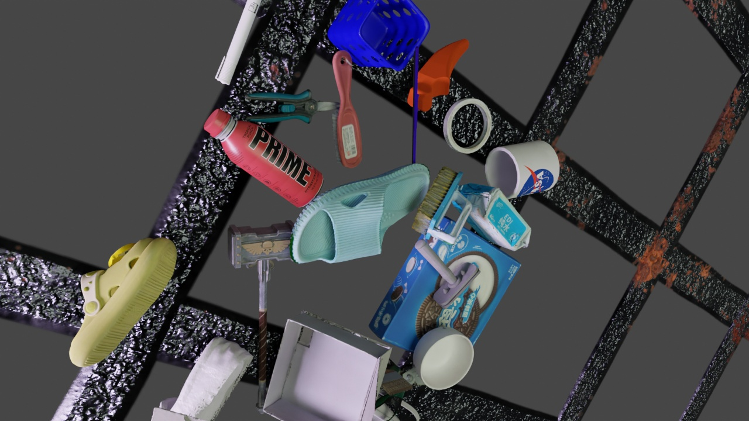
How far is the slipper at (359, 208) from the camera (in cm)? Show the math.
Edges: (290, 237), (425, 194)
Real size across the line of sight ≈ 21.5 cm
Size in the image = √((425 − 290)² + (237 − 194)²) = 142 px
Focal length ≈ 540 px
Depth = focal length × real size ÷ size in the image = 540 × 21.5 ÷ 142 = 81.8 cm
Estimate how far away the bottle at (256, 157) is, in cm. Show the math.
Edges: (208, 116), (315, 197)
Real size across the line of sight ≈ 18.6 cm
Size in the image = √((315 − 208)² + (197 − 116)²) = 134 px
Depth = focal length × real size ÷ size in the image = 540 × 18.6 ÷ 134 = 75.0 cm
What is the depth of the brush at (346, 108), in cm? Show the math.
Edges: (342, 50), (351, 168)
Real size across the line of sight ≈ 17.5 cm
Size in the image = √((351 − 342)² + (168 − 50)²) = 118 px
Depth = focal length × real size ÷ size in the image = 540 × 17.5 ÷ 118 = 80.1 cm
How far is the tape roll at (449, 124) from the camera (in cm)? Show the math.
Edges: (467, 98), (467, 154)
Real size across the line of sight ≈ 9.5 cm
Size in the image = 154 − 98 = 56 px
Depth = focal length × real size ÷ size in the image = 540 × 9.5 ÷ 56 = 91.6 cm
